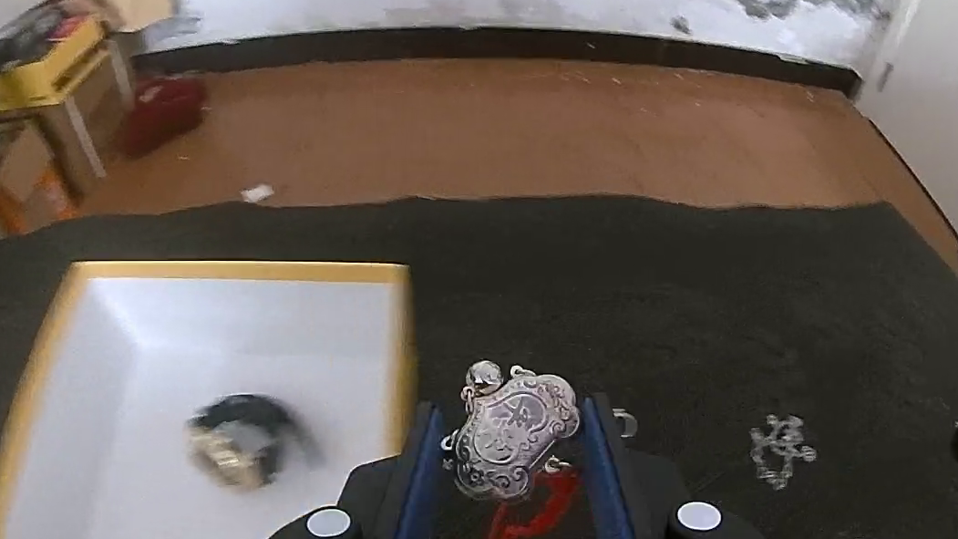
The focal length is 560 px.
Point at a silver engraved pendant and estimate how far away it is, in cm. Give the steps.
Position in the image: (510, 430)
Endpoints: (488, 498), (533, 371)
Span in pixels = sqrt((533 - 488)^2 + (498 - 371)^2) = 135 px
Actual span ≈ 3.0 cm
Depth = focal length * actual span / span in pixels = 560 * 3.0 / 135 = 12.4 cm
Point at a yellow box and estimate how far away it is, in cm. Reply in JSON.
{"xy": [59, 60], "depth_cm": 86.1}
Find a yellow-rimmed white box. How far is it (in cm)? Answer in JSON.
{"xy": [95, 480], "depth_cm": 30.7}
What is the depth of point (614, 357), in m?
0.429
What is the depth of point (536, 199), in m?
0.538
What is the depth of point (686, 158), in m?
1.370
